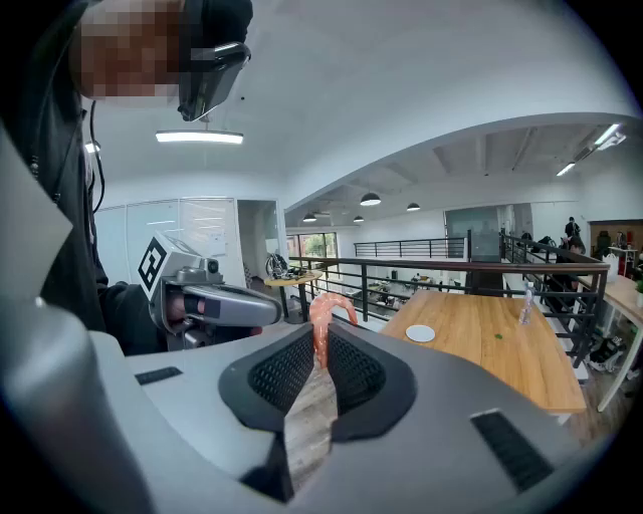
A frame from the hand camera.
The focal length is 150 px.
**Question:** Need depth of the dark railing seen at x=442, y=268 from the camera. In m, please.
**Answer:** 1.06 m.

**Question:** Depth order question: does point x=339, y=261 come after the small white plate seen at x=421, y=332 going away from the camera? Return a boolean.
**Answer:** true

**Question:** Tell me how far into the scene point x=437, y=239 sits, measured from the camera. In m, please.
**Answer:** Close to 4.67 m.

**Question:** From the camera's point of view, is point x=341, y=127 or point x=309, y=258 farther away?
**Answer:** Point x=309, y=258 is the farther one.

**Question:** camera to point x=277, y=270 distance pls
In m, please.
**Answer:** That's 2.06 m.

**Question:** For this photo, is point x=295, y=190 or point x=344, y=167 closer to the camera?
**Answer:** Point x=344, y=167 sits closer.

**Question:** Calculate the distance from the small white plate seen at x=421, y=332 to the dark railing seen at x=442, y=268. In m, please.
**Answer:** About 0.69 m apart.

